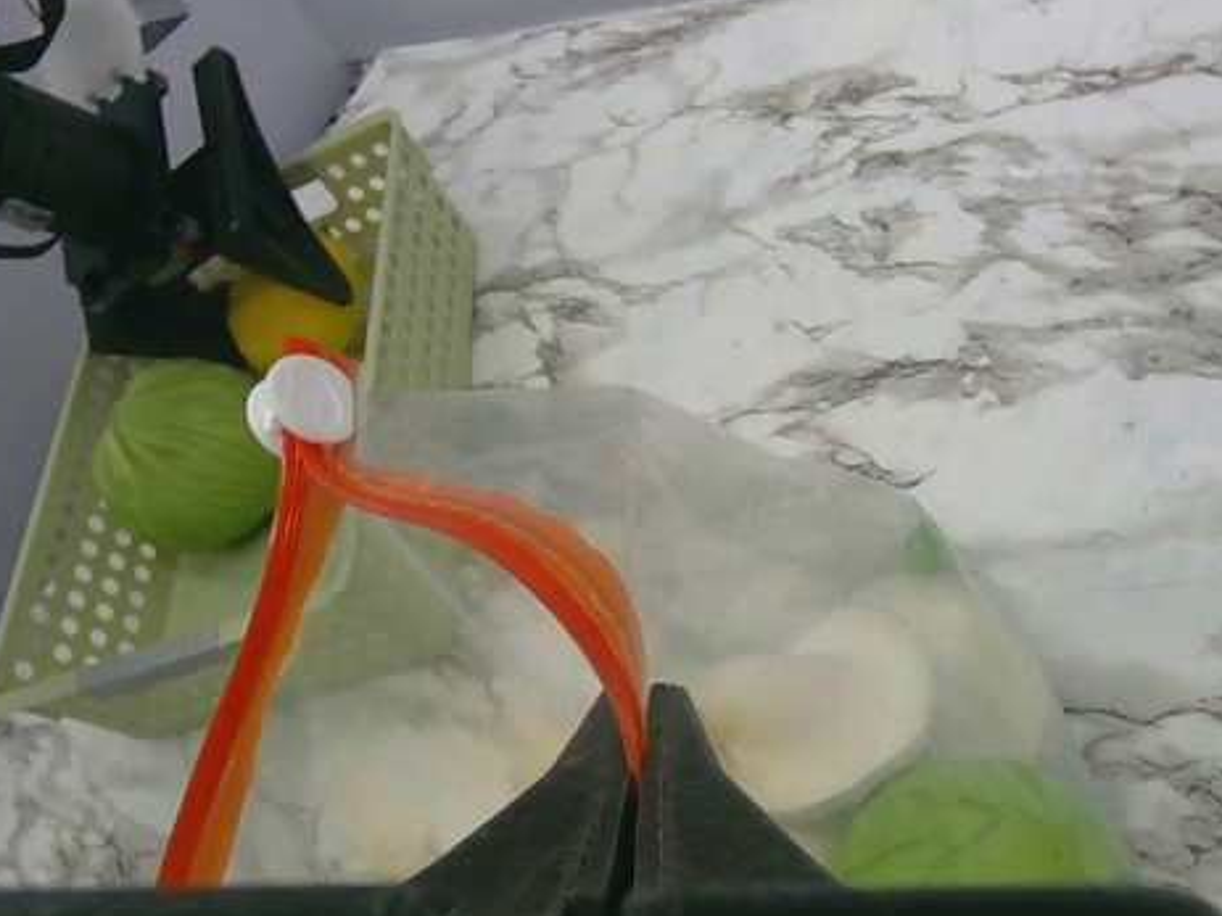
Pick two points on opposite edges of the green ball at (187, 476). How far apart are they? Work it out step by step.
Real size ≈ 9.4 cm
Edge pixels: (187, 360), (187, 550)
Size in the image = 550 − 360 = 190 px
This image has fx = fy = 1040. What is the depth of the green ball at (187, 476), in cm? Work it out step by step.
Depth = focal length × real size ÷ size in the image = 1040 × 9.4 ÷ 190 = 51.5 cm
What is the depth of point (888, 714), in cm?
26.9
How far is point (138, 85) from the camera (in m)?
0.457
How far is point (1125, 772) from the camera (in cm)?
32.1
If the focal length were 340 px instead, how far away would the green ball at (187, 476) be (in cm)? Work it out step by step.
Depth = focal length × real size ÷ size in the image = 340 × 9.4 ÷ 190 = 16.8 cm
